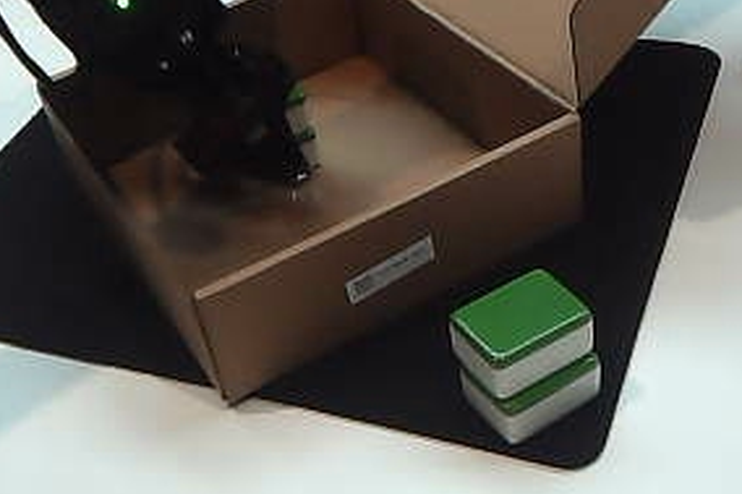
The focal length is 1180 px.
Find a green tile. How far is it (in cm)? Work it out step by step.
Location: (516, 320)
Opposite edges: (471, 343), (568, 292)
Apparent span = √((568 − 471)² + (343 − 292)²) = 110 px
True span ≈ 4.3 cm
Depth = focal length × true span / apparent span = 1180 × 4.3 / 110 = 46.1 cm
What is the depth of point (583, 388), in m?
0.457
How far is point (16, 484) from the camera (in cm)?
48.3
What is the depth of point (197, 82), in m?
0.506
